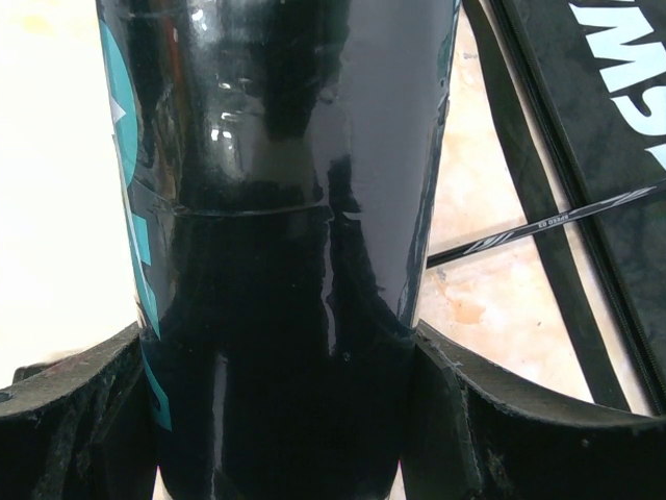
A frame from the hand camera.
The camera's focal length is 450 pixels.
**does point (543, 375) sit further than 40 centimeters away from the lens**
nope

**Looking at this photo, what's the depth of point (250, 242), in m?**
0.068 meters

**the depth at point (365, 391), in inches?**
3.5 inches

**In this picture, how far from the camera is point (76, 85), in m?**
0.264 meters

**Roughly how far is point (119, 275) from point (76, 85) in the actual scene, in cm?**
12.2 centimeters

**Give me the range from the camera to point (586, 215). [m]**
0.278 meters

